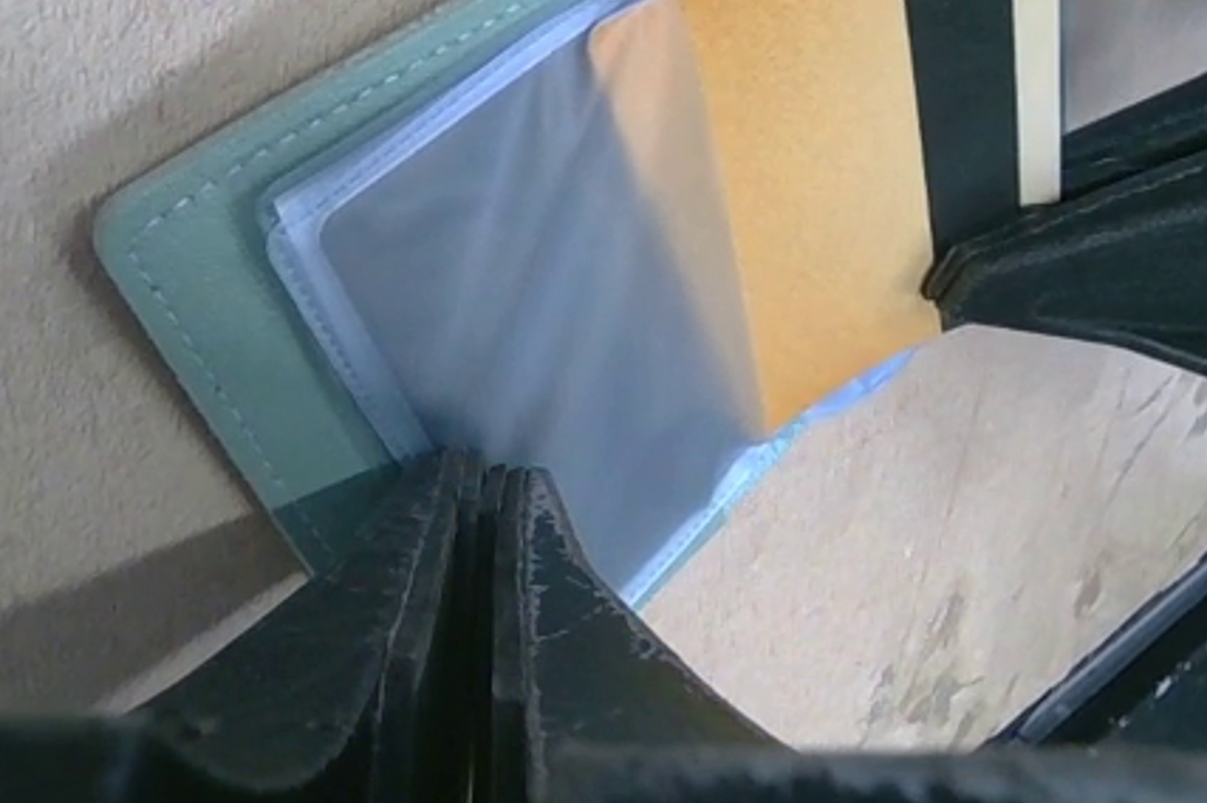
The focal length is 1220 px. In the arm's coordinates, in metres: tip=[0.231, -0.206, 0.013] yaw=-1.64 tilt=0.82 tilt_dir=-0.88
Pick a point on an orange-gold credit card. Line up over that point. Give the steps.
Orange-gold credit card: pixel (832, 77)
Where the gripper would land: (437, 454)
Offset right in the image ≈ 0.046 m
Offset up in the image ≈ 0.046 m
Image right, in the arm's axes = (cos(yaw), sin(yaw)) = (cos(-1.64), sin(-1.64)) = (-0.069, -0.998)
Image up, in the arm's axes = (-sin(yaw), cos(yaw)) = (0.998, -0.069)
Move = offset right · image right + offset up · image up = 0.046 · (-0.069, -0.998) + 0.046 · (0.998, -0.069) = (0.043, -0.049) m
Goal = tip + move = (0.231, -0.206) + (0.043, -0.049) = (0.274, -0.255) m
Length of the move = √(0.043² + (-0.049)²) = 0.065 m
Lined up before moving (within 0.02 m)? 0.065 ≥ 0.02, so no
